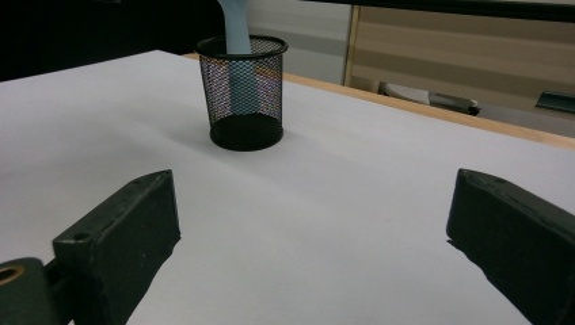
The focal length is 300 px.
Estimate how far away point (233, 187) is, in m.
0.257
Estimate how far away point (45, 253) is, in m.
0.193
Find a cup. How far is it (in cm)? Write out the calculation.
Pixel: (243, 92)
Endpoints: (205, 93), (281, 93)
Span in the image = 281 - 205 = 76 px
Actual span ≈ 7.5 cm
Depth = focal length · actual span / span in the image = 300 · 7.5 / 76 = 29.6 cm
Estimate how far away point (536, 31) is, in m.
1.045
